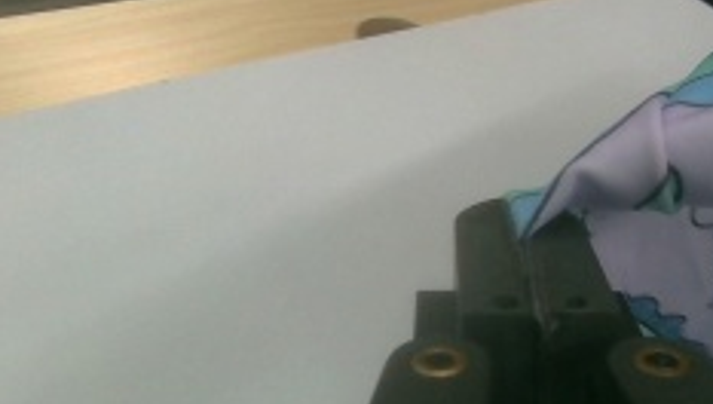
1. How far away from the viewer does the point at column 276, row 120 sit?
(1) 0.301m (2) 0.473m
1
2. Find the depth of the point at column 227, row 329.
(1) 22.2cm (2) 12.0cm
1
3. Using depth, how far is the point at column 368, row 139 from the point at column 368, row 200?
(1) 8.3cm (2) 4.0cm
2
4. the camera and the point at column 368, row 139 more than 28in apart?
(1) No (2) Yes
1
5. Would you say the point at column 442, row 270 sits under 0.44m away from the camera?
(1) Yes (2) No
1
